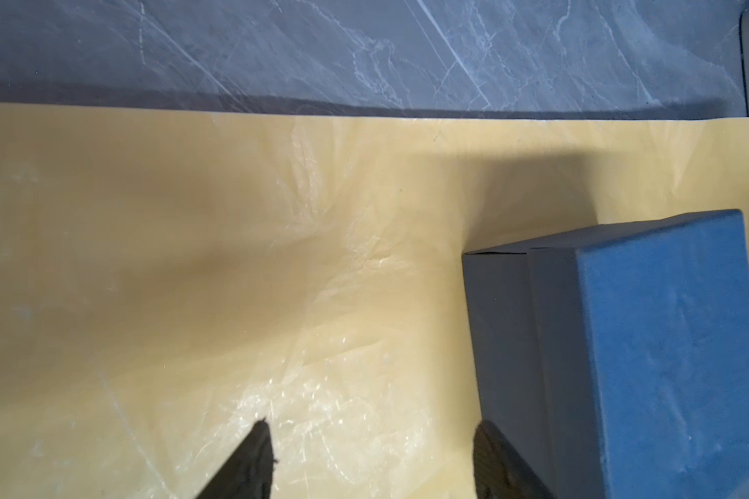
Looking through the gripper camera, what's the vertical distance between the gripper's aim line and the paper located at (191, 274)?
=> Up 0.013m
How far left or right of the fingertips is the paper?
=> Left 0.078m
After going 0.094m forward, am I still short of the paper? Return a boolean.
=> False
